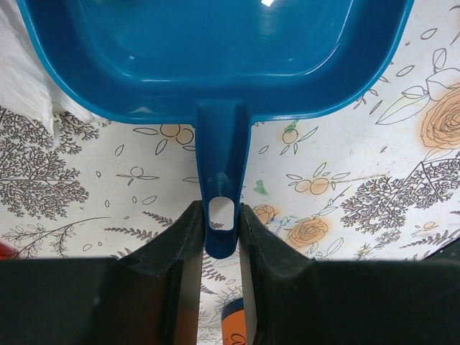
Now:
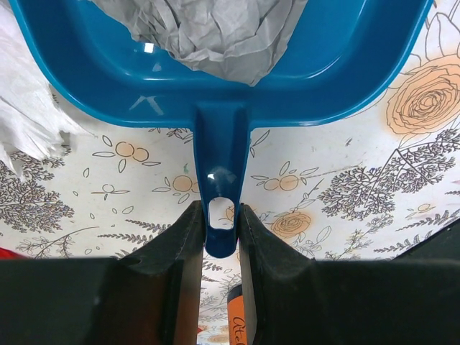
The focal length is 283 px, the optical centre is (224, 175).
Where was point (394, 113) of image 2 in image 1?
[428, 125]
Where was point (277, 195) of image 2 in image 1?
[305, 199]
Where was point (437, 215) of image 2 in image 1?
[438, 234]
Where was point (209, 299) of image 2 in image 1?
[202, 315]
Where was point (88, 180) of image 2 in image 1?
[118, 159]
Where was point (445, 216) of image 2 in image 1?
[444, 236]
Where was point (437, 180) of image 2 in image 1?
[446, 198]
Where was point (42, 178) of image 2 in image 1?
[67, 151]
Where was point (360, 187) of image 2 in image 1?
[380, 198]
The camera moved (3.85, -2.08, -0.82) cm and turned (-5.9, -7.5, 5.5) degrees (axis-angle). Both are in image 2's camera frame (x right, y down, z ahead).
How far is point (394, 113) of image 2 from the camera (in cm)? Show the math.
In image 1: (428, 125)
Lens distortion: small
Corrected for the turn = (428, 125) rotated by (5.9, 7.5, -5.5) degrees = (490, 62)
Disparity in x = 490 - 394 = 96 px
Pixels from centre = 490 - 224 = 266 px
Depth = (focal length * move right - pixels from centre * move ahead) / disparity = (283 * 3.85 - 266 * (-0.82)) / 96 = (1089.55 - (-218.12)) / 96 = 1307.67 / 96 = 13.6 cm
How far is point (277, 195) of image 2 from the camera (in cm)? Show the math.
In image 1: (305, 199)
Lens distortion: small
Corrected for the turn = (305, 199) rotated by (5.9, 7.5, -5.5) degrees = (347, 160)
Disparity in x = 347 - 277 = 70 px
Pixels from centre = 347 - 224 = 123 px
Depth = (focal length * move right - pixels from centre * move ahead) / disparity = (283 * 3.85 - 123 * (-0.82)) / 70 = (1089.55 - (-100.86)) / 70 = 1190.41 / 70 = 17.0 cm
